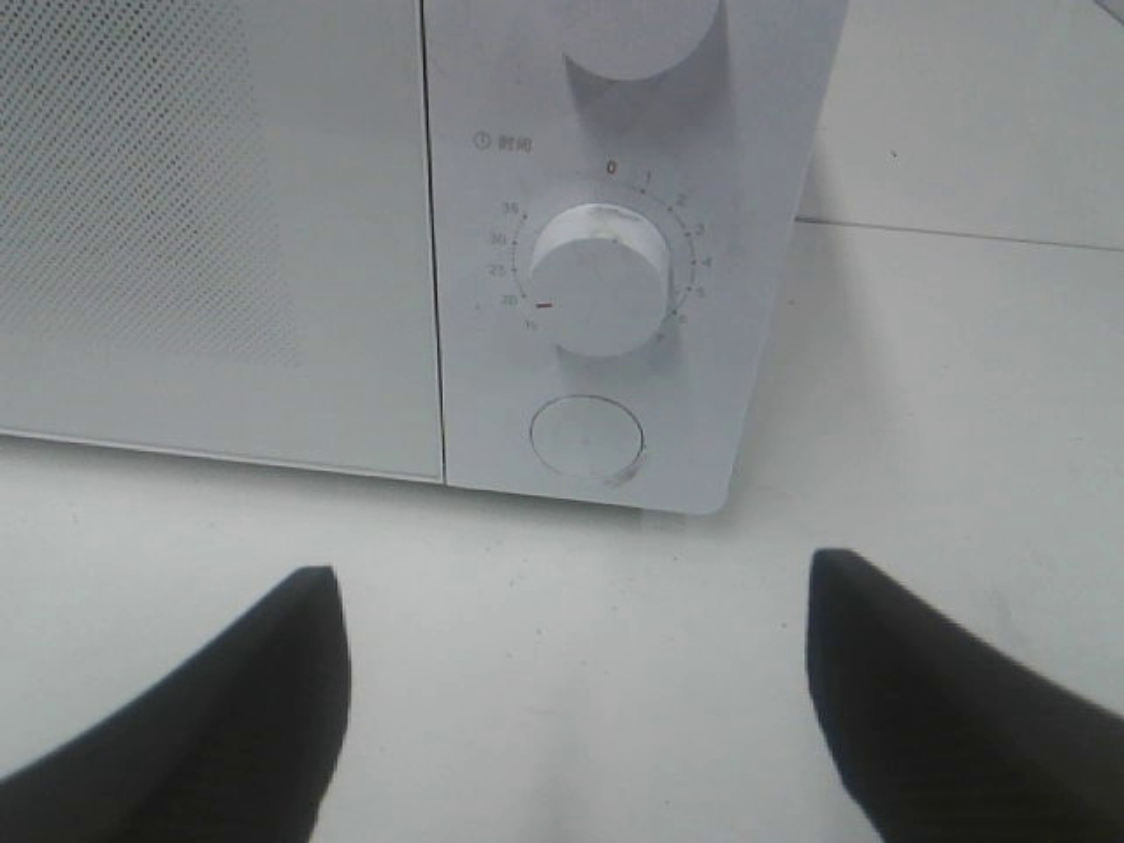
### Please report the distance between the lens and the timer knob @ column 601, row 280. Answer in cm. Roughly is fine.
I'd estimate 22 cm.

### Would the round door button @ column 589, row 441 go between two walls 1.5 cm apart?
No

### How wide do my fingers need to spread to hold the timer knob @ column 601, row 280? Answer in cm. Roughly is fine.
Looks like 4 cm.

